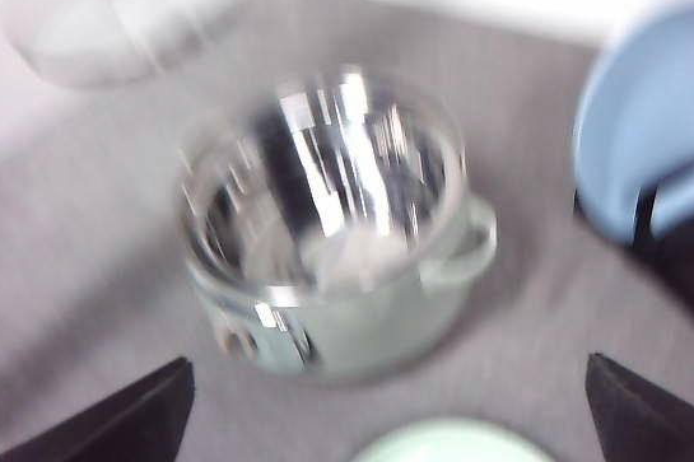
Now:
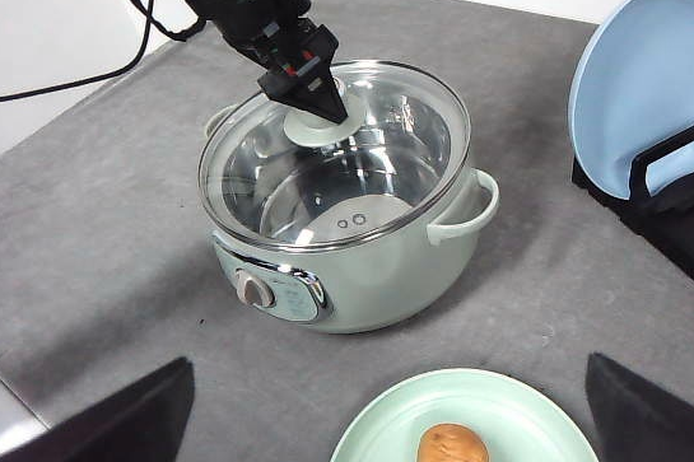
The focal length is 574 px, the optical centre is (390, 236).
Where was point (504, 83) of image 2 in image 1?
[502, 103]
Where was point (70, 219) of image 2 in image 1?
[44, 245]
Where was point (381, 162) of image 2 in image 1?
[373, 195]
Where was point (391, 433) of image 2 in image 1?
out of view
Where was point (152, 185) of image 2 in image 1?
[131, 208]
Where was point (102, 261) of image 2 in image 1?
[76, 292]
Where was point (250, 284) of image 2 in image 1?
[232, 336]
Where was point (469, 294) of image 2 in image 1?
[465, 337]
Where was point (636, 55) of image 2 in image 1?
[644, 86]
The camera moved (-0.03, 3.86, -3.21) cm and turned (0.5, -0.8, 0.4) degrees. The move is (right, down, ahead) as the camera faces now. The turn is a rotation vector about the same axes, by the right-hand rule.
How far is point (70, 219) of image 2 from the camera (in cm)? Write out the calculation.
Match in image 1: (44, 245)
Lens distortion: small
Corrected for the turn = (44, 245) rotated by (-0.5, 0.8, -0.4) degrees = (55, 252)
Disparity in y = 252 - 219 = 33 px
Pixels from centre = 252 - 236 = 16 px
Depth = (focal length * move down - pixels from centre * move ahead) / disparity = (574 * 3.86 - 16 * (-3.21)) / 33 = (2215.64 - (-51.36)) / 33 = 2267 / 33 = 68.7 cm
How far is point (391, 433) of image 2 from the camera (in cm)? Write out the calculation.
Match in image 1: out of view, so can't triangulate
Estimated depth ≈ 45.4 cm
